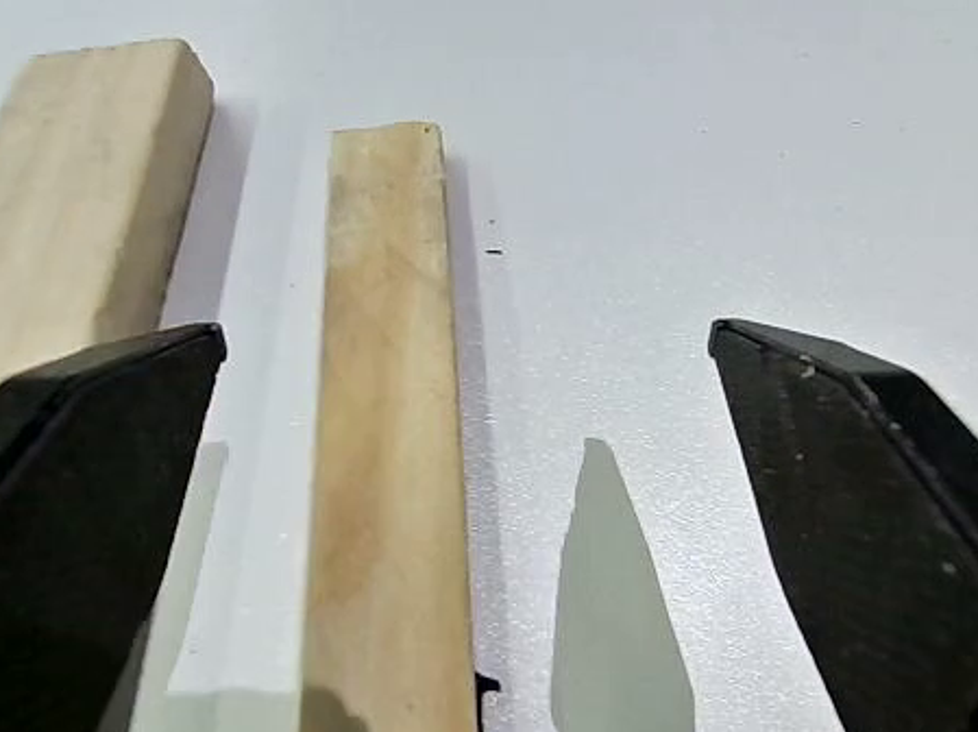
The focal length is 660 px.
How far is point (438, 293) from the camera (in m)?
0.137
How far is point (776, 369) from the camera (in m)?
0.083
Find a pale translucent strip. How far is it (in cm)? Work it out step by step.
Location: (615, 624)
Opposite edges: (556, 616), (669, 616)
Apparent size = 669 − 556 = 113 px
Physical size ≈ 1.9 cm
Distance from the camera = focal length × physical size / apparent size = 660 × 1.9 / 113 = 11.1 cm
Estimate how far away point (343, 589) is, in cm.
10.8
